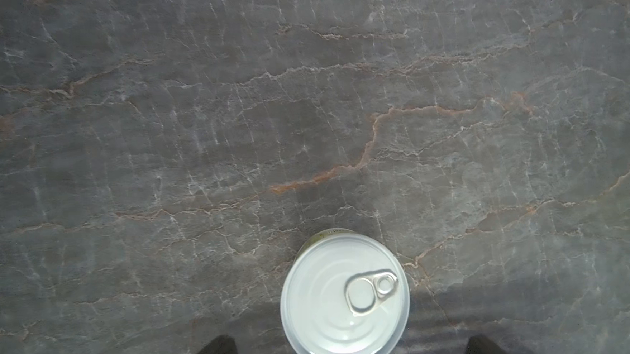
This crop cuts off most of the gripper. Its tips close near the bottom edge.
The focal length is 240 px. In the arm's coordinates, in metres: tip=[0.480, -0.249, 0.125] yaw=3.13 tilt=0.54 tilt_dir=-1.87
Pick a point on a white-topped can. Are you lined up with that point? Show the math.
White-topped can: pixel (345, 290)
Spot straight below the gripper: (334, 308)
Gap right in the picture ≈ 0.007 m
Gap up in the picture ≈ 0.009 m
Picture right, in the arm's axes = (cos(yaw), sin(yaw)) = (cos(3.13), sin(3.13)) = (-1.000, 0.012)
Picture up, in the arm's axes = (-sin(yaw), cos(yaw)) = (-0.012, -1.000)
Move = gap right × picture right + gap up × picture up = 0.007 × (-1.000, 0.012) + 0.009 × (-0.012, -1.000) = (-0.007, -0.009) m
Target = tip + move = (0.480, -0.249) + (-0.007, -0.009) = (0.473, -0.258) m
Length of the move = √((-0.007)² + (-0.009)²) = 0.011 m
Lined up (within 0.02 m)? 0.011 < 0.02, so yes
